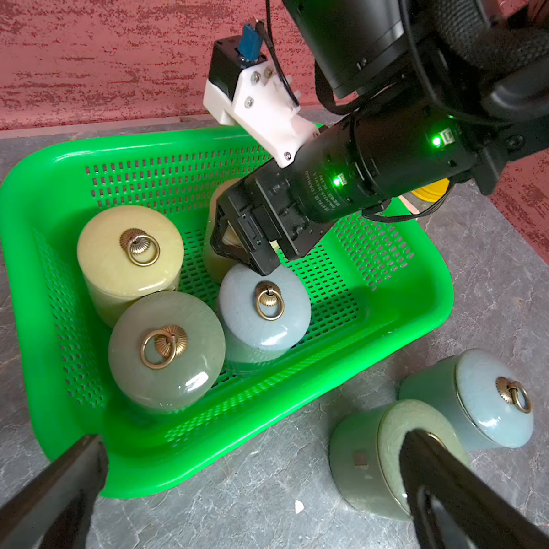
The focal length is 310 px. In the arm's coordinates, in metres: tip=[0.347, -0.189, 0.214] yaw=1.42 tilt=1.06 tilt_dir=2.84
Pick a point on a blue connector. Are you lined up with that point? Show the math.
Blue connector: pixel (252, 42)
Where the gripper would land, going straight down: (205, 464)
Offset right in the image ≈ -0.003 m
Offset up in the image ≈ 0.228 m
Image right, in the arm's axes = (cos(yaw), sin(yaw)) = (cos(1.42), sin(1.42)) = (0.150, 0.989)
Image up, in the arm's axes = (-sin(yaw), cos(yaw)) = (-0.989, 0.150)
Move = offset right · image right + offset up · image up = -0.003 · (0.150, 0.989) + 0.228 · (-0.989, 0.150) = (-0.226, 0.031) m
Target = tip + move = (0.347, -0.189) + (-0.226, 0.031) = (0.121, -0.158) m
Length of the move = √((-0.226)² + 0.031²) = 0.228 m
Lined up (within 0.02 m)? 0.228 ≥ 0.02, so no
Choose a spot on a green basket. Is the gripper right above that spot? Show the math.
Green basket: pixel (374, 273)
Where the gripper would land, going straight down: (205, 464)
Offset right in the image ≈ 0.203 m
Offset up in the image ≈ 0.199 m
Image right, in the arm's axes = (cos(yaw), sin(yaw)) = (cos(1.42), sin(1.42)) = (0.150, 0.989)
Image up, in the arm's axes = (-sin(yaw), cos(yaw)) = (-0.989, 0.150)
Move = offset right · image right + offset up · image up = 0.203 · (0.150, 0.989) + 0.199 · (-0.989, 0.150) = (-0.166, 0.231) m
Target = tip + move = (0.347, -0.189) + (-0.166, 0.231) = (0.181, 0.042) m
Length of the move = √((-0.166)² + 0.231²) = 0.284 m
Lined up (within 0.02 m)? 0.284 ≥ 0.02, so no
